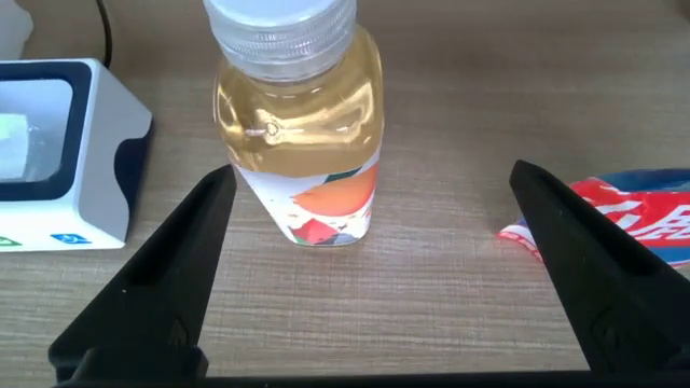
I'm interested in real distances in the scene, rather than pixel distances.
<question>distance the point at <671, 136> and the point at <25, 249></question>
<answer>It's about 47.7 cm.</answer>
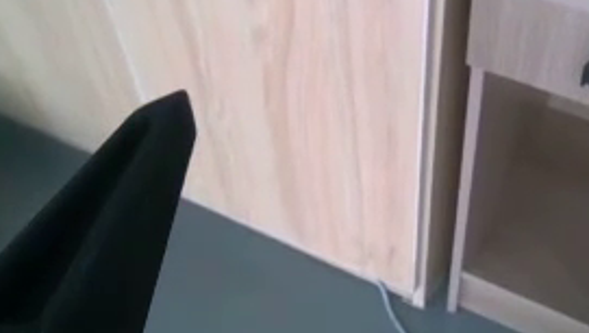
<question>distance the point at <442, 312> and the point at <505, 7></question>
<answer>It's about 61.1 cm.</answer>
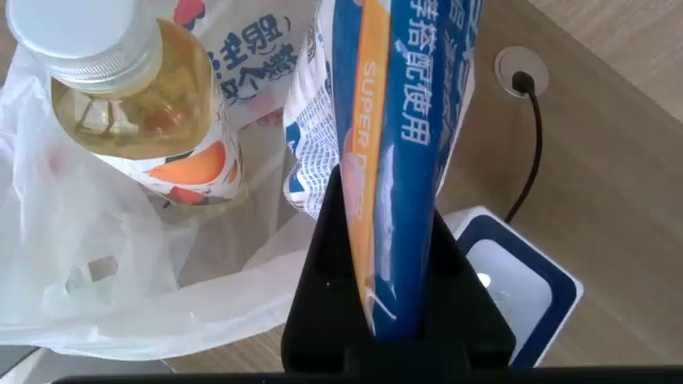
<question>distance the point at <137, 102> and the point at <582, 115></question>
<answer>It's about 37.5 cm.</answer>
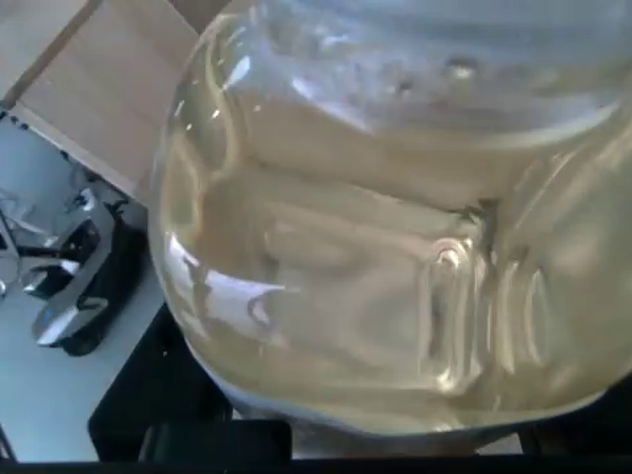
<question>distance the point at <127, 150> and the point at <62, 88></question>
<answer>It's about 15.1 cm.</answer>
